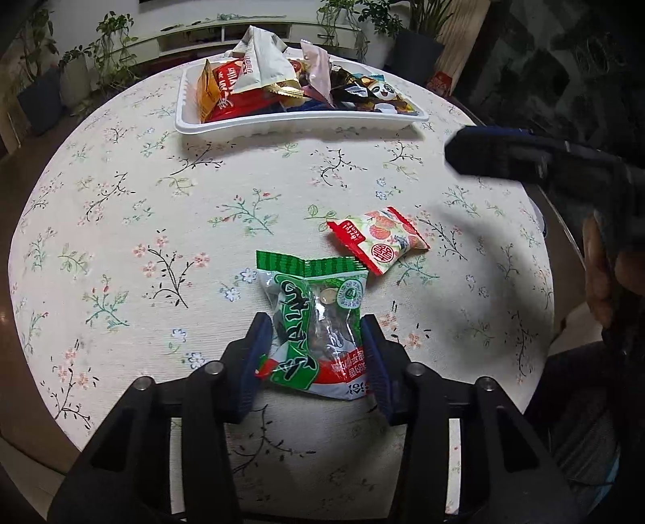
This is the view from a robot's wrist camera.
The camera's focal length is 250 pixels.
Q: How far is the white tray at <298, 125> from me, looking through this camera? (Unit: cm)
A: It's roughly 23 centimeters from the lens.
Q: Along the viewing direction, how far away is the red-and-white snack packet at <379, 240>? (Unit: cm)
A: It's 16 centimeters away.
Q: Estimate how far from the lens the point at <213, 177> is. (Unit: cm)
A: That's 19 centimeters.
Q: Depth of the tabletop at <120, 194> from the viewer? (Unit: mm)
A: Looks like 166 millimeters.
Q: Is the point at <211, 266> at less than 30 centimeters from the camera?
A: yes
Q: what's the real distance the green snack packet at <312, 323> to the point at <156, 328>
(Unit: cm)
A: Close to 9 centimeters.
